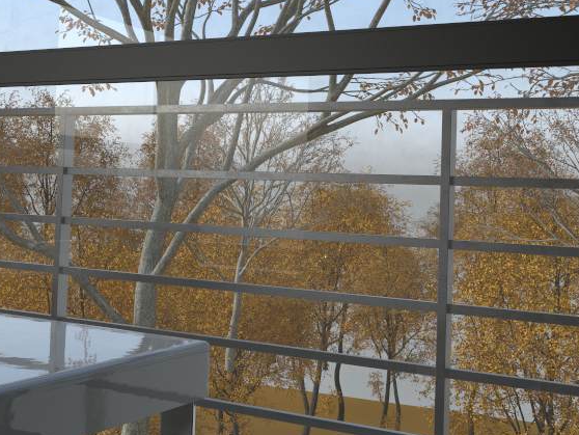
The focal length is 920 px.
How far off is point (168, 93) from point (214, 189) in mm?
1748

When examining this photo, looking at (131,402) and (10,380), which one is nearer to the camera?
(10,380)

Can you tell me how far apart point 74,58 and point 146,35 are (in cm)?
1080

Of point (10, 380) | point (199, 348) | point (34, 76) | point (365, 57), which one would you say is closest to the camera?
point (10, 380)

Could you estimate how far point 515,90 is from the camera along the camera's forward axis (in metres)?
3.43

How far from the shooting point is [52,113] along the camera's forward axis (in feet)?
17.3

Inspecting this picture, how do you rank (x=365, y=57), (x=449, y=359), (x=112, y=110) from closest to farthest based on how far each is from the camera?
(x=365, y=57), (x=449, y=359), (x=112, y=110)

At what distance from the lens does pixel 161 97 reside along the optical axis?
13.9m

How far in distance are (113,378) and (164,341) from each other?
199mm

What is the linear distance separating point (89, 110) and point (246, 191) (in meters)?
37.2

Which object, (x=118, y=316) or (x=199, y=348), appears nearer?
(x=199, y=348)

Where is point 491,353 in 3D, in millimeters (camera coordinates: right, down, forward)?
(10843, 7287, 51783)

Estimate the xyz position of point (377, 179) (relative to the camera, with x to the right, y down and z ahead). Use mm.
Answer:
(477, -214, 5110)

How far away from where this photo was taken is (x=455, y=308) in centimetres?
486

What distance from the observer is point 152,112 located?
5150 mm

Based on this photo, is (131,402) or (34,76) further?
(34,76)

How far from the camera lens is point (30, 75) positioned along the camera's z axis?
7.62ft

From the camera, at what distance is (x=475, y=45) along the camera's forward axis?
5.96 feet

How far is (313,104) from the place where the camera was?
5.08 meters

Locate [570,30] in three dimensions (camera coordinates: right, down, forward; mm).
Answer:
(519, -348, 1739)

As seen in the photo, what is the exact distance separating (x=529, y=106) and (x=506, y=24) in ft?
10.6

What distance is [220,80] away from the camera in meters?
3.60

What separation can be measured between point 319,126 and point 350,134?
9573mm
